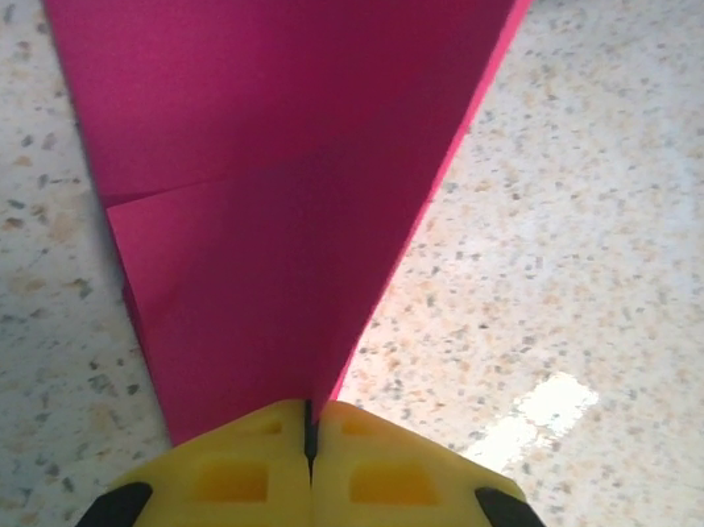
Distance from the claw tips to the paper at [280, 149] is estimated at 58 millimeters.
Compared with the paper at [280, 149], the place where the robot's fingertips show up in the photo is lower.
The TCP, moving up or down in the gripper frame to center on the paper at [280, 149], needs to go 39 millimeters up.
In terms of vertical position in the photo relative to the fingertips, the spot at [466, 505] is further down.
